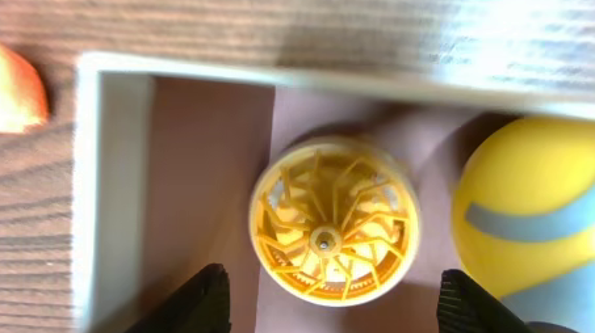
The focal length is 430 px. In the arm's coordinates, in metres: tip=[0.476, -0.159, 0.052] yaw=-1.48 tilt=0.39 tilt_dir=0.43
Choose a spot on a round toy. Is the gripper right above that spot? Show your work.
Round toy: at (332, 203)
Spot straight below the gripper: (346, 243)
Gap right in the picture ≈ -0.004 m
Gap up in the picture ≈ 0.010 m
Picture right, in the arm's axes = (cos(yaw), sin(yaw)) = (cos(-1.48), sin(-1.48)) = (0.091, -0.996)
Picture up, in the arm's axes = (-sin(yaw), cos(yaw)) = (0.996, 0.091)
Move = gap right * picture right + gap up * picture up = -0.004 * (0.091, -0.996) + 0.010 * (0.996, 0.091) = (0.010, 0.005) m
Goal = tip + move = (0.476, -0.159) + (0.010, 0.005) = (0.486, -0.154) m
Distance to move = sqrt(0.010^2 + 0.005^2) = 0.011 m
Lined up (within 0.02 m)? 0.011 < 0.02, so yes
